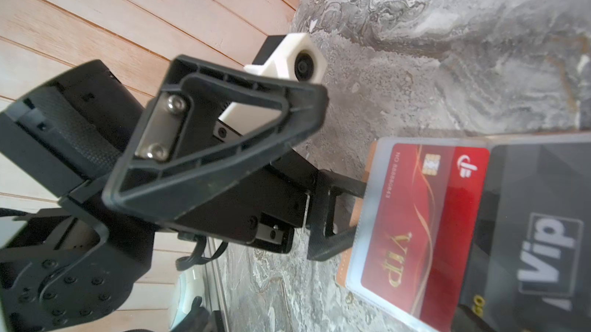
To bring the red card @ column 432, row 193 within the gripper's grasp, should the gripper travel toward the camera image's left side?
1. no
2. yes
=> 1. no
Swinging the camera left or right: which one points it more at the black Vip credit card @ column 569, row 272?
1. right
2. left
=> 1. right
If a hook dragged the black Vip credit card @ column 569, row 272 horizontally until it reached the nearer side edge of the picture, would it move right or left?
1. right
2. left
=> 1. right
Which fits the blank to make this false, farther from or closer to: 'the black Vip credit card @ column 569, row 272 is ___ the camera than the red card @ column 432, row 193'?
1. closer to
2. farther from
=> 2. farther from
Which side, left or right, should the arm veer to avoid clipping the red card @ column 432, row 193?
1. left
2. right
=> 1. left
